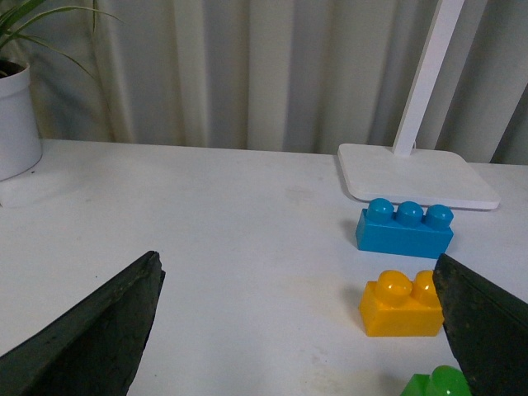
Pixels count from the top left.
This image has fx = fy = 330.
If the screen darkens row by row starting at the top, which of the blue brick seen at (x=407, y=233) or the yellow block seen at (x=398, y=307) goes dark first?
the blue brick
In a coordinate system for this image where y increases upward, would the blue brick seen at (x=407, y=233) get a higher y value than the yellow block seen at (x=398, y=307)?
yes
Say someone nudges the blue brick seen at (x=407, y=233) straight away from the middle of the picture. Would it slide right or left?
right
